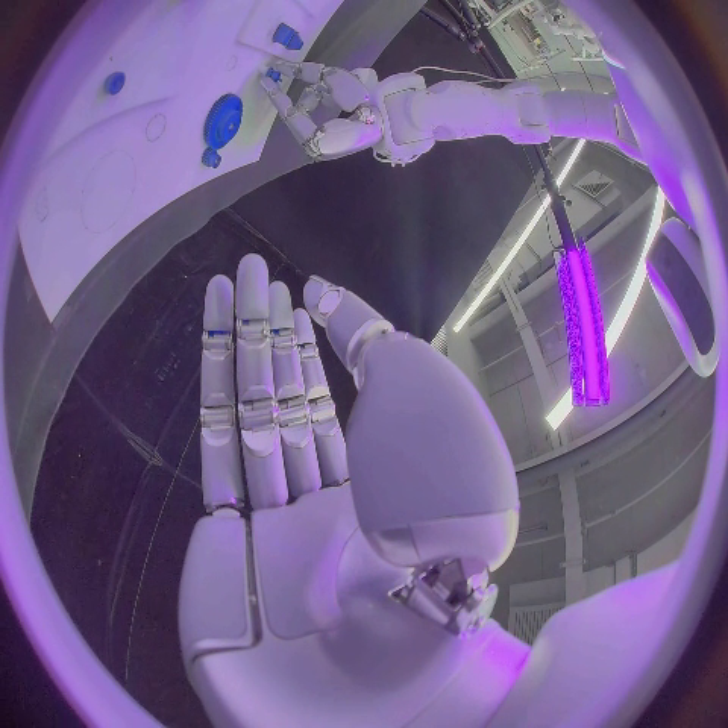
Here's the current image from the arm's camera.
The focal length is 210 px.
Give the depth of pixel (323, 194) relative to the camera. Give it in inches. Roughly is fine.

30

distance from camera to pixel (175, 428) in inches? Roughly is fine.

21

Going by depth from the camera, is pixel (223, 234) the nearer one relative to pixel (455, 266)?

Yep

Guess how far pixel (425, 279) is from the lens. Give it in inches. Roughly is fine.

41

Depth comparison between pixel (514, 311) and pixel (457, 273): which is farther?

pixel (514, 311)

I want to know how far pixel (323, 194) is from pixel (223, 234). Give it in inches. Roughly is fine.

18

